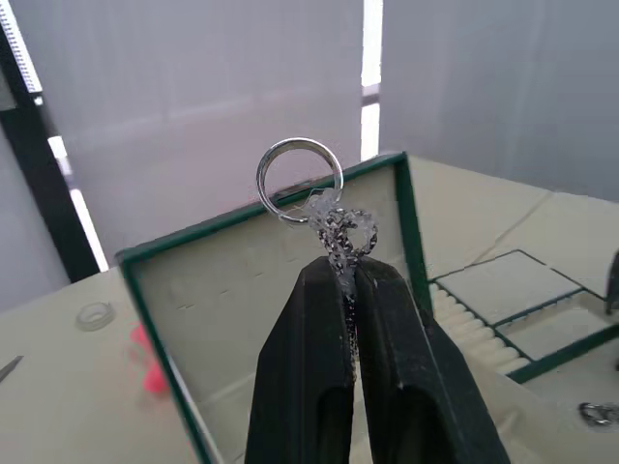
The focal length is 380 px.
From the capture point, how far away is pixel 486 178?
0.816 m

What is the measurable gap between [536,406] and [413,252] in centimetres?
14.8

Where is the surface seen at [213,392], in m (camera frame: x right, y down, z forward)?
(-0.064, 0.107, 0.249)

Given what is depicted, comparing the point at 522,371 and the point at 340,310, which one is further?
the point at 522,371

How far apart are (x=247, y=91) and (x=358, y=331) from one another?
3.025ft

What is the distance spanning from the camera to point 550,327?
41.4cm

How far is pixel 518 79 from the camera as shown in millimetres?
875

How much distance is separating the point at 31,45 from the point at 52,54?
0.030 metres

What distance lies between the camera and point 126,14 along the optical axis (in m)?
0.693

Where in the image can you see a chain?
(334, 227)

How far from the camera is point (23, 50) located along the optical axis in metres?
0.606

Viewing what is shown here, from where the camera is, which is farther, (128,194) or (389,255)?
(128,194)

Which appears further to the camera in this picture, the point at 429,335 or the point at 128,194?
the point at 128,194

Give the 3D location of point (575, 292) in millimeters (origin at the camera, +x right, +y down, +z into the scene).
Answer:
(317, 74, 450)

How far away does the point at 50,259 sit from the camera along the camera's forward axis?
72.9cm

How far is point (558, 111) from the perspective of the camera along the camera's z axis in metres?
0.849

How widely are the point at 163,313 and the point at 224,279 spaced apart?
0.134 ft

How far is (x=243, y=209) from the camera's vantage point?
0.769 feet
